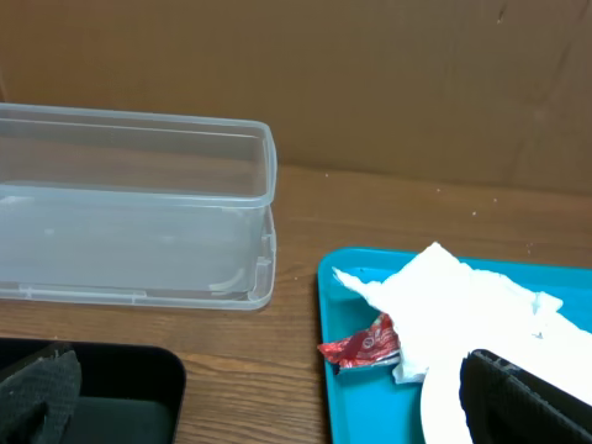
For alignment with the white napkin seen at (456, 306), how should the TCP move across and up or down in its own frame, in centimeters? right 15.3, then down 13.7
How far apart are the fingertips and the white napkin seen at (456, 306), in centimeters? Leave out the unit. 28.6
